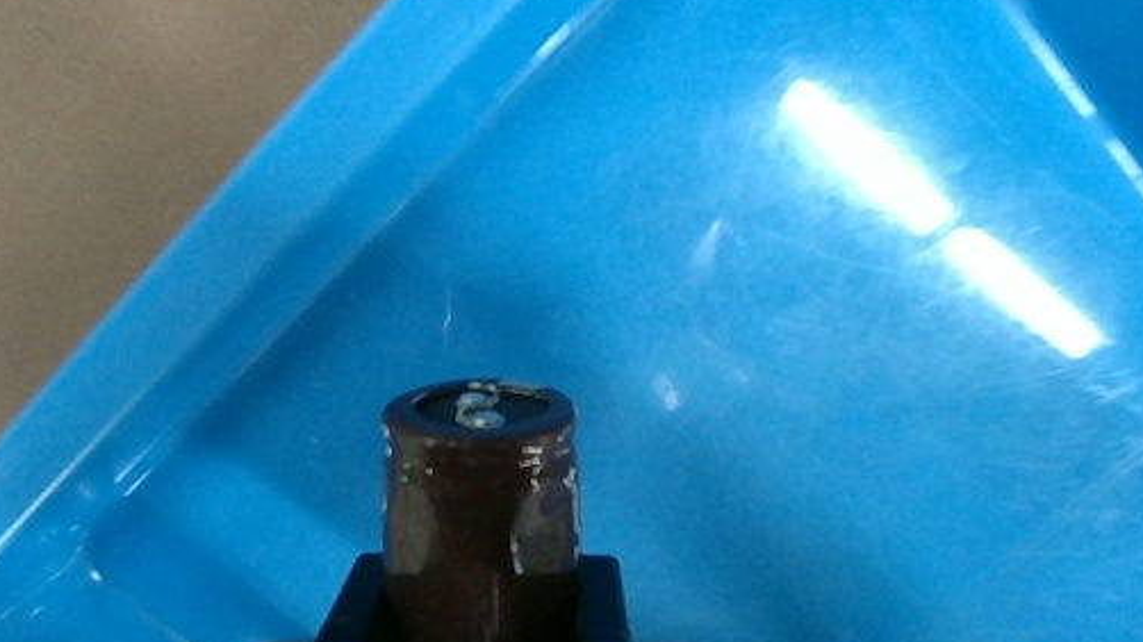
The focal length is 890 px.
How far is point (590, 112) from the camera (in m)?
0.158
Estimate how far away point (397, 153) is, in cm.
14.1
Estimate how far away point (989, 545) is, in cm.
19.2
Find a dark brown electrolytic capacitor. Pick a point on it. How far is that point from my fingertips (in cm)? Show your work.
Where the fingertips would meet: pixel (484, 636), depth ≈ 16.4 cm
Dark brown electrolytic capacitor: pixel (479, 590), depth ≈ 12.7 cm
Ahead = object depth - fingertip depth = 12.7 - 16.4 = -3.7 cm
Right of the fingertips ≈ 0.2 cm
Down from the fingertips ≈ -2.1 cm
Distance = √(ahead² + right² + down²) = √((-3.7)² + 0.2² + (-2.1)²) = 4.3 cm
